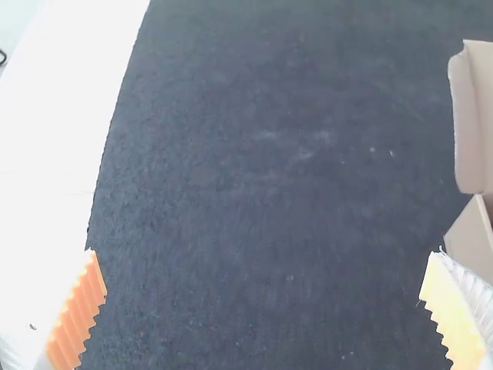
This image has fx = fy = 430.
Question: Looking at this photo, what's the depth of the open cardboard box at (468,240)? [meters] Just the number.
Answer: 0.319

